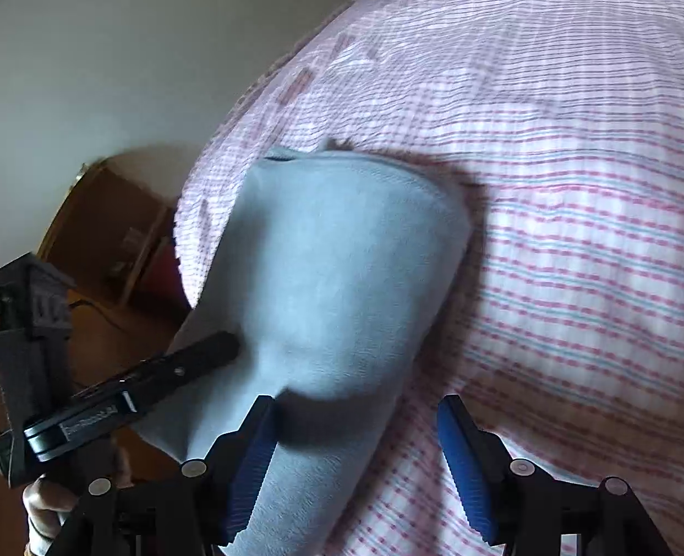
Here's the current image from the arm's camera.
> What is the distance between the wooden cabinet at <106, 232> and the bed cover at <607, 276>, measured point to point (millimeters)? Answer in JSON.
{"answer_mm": 1449}
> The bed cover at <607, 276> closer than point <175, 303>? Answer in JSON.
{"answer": true}
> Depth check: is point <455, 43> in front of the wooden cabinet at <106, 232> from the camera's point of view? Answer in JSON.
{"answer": true}
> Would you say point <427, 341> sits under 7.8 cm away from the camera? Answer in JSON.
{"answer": false}
